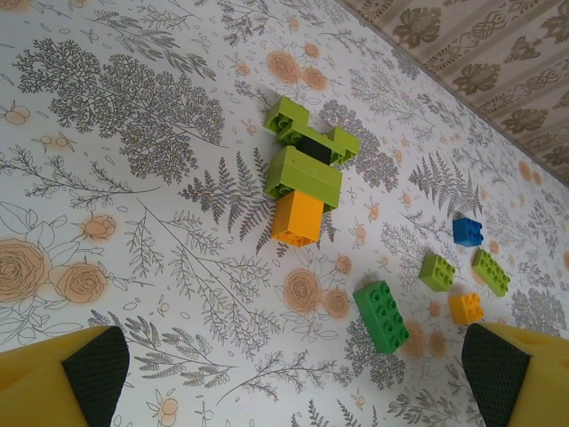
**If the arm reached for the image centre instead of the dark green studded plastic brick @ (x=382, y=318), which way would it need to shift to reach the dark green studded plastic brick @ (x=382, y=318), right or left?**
Right

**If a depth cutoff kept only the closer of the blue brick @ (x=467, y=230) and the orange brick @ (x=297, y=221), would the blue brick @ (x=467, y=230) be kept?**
No

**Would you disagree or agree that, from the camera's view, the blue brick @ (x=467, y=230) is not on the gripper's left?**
Agree

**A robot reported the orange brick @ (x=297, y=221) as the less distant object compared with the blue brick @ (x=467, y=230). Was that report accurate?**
Yes

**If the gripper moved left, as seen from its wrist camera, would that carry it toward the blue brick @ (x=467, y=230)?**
No

